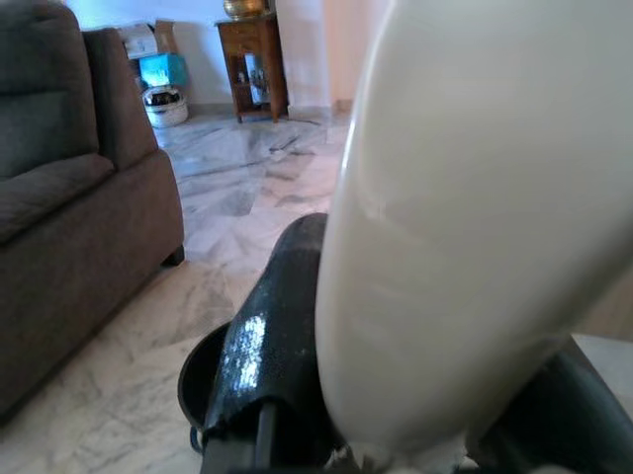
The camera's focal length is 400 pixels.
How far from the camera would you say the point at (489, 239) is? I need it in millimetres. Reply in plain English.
From where the picture was taken, the point at (489, 239) is about 55 mm away.
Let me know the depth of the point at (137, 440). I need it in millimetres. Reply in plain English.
The z-distance from the camera to the point at (137, 440) is 968 mm.
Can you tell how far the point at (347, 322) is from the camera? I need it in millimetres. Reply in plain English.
The estimated depth of the point at (347, 322) from the camera is 65 mm.
